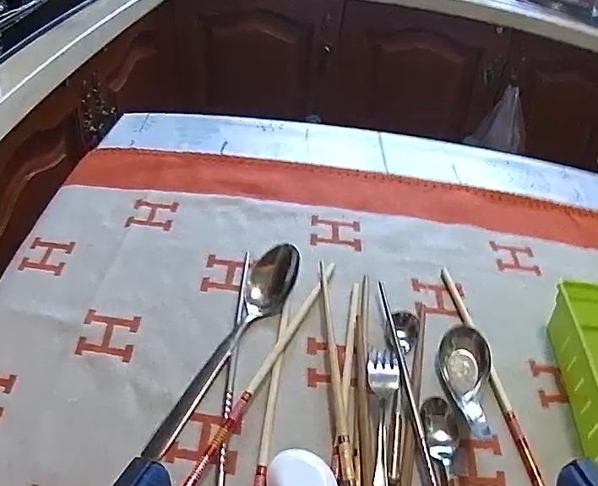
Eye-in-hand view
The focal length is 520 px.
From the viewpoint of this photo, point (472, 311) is 41.5 cm away.
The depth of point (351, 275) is 43.8 cm.
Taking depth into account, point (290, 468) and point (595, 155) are 119.9 cm apart.
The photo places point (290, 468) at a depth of 28.9 cm.
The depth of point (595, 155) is 115.2 cm.
